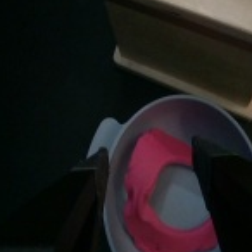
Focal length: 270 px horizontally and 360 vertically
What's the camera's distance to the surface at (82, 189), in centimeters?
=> 10.0 cm
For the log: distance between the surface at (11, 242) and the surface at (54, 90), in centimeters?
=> 28.3 cm
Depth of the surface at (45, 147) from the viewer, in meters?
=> 0.331 m
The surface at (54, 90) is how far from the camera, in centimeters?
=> 34.6 cm
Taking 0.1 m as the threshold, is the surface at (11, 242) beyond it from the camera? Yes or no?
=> No
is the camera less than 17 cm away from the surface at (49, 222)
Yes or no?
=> Yes
